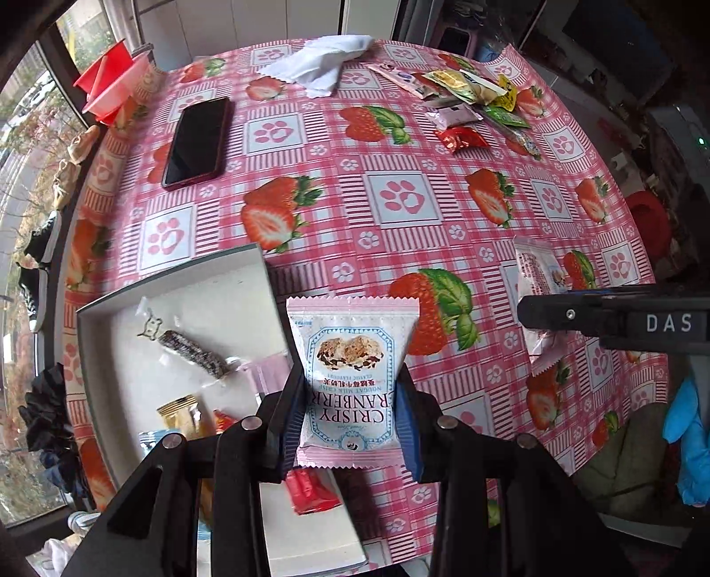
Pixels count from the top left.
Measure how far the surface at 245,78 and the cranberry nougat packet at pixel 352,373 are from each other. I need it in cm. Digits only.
42.4
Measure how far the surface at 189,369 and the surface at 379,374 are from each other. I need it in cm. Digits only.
15.9
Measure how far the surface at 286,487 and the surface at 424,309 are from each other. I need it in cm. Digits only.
17.4
